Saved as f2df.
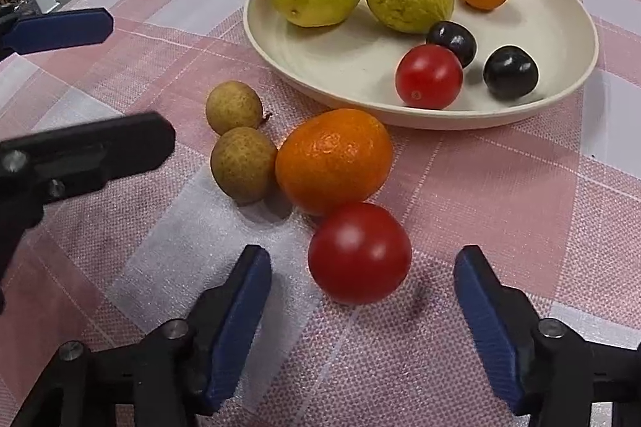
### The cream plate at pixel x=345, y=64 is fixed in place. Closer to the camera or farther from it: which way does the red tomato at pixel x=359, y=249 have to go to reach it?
farther

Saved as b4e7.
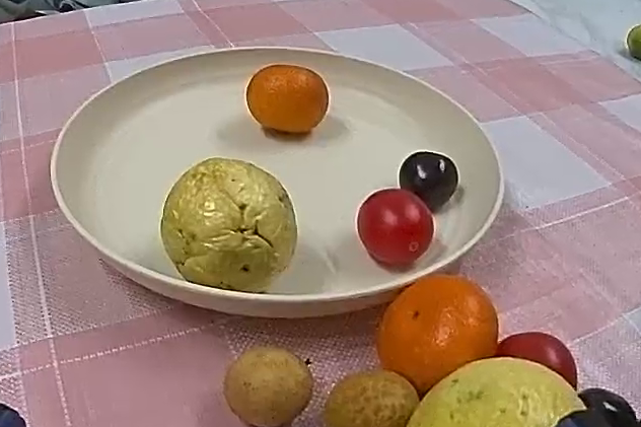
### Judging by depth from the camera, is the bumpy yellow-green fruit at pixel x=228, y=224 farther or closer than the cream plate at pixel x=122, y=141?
closer

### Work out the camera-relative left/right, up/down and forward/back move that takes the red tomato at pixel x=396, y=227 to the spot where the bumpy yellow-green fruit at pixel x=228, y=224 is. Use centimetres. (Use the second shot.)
5.8 cm to the left, 0.1 cm up, 3.1 cm back

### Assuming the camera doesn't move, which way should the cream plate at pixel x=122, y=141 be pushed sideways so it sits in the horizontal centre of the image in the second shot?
right

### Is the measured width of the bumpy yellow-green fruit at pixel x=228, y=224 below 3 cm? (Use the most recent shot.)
no

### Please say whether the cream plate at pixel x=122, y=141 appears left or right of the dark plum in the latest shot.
left

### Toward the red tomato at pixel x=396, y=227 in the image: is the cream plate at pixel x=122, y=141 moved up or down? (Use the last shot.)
down

